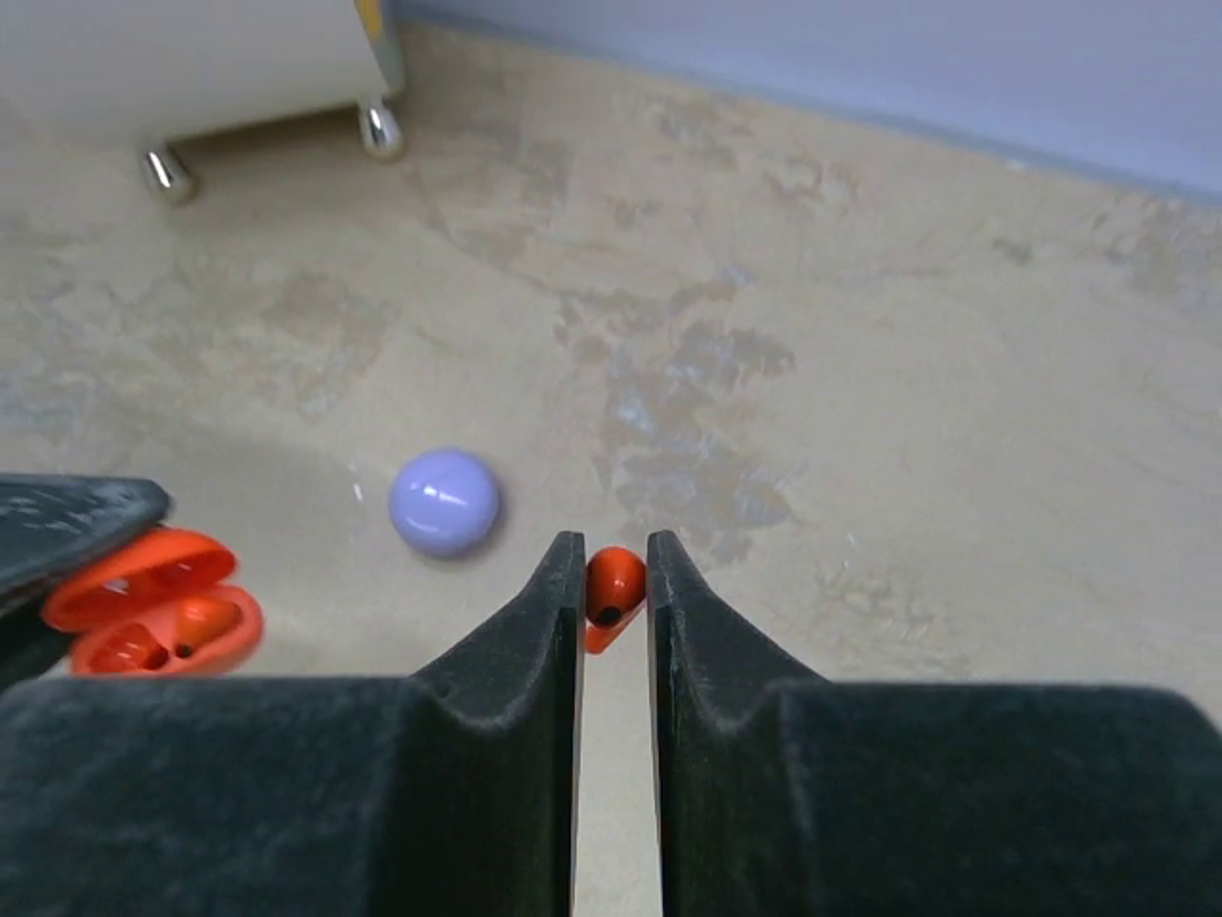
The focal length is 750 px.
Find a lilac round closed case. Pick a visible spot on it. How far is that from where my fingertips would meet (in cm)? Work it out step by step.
Where the fingertips would meet: at (617, 548), depth ≈ 15.0 cm
Lilac round closed case: at (445, 503), depth ≈ 33.5 cm
Ahead = object depth - fingertip depth = 33.5 - 15.0 = 18.5 cm
Right of the fingertips ≈ -7.8 cm
Down from the fingertips ≈ 0.0 cm
Straight-line distance = sqrt(ahead^2 + right^2 + down^2) = sqrt(18.5^2 + (-7.8)^2 + 0.0^2) = 20.1 cm
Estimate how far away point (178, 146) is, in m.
0.455
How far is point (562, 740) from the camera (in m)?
0.082
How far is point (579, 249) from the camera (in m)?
0.421
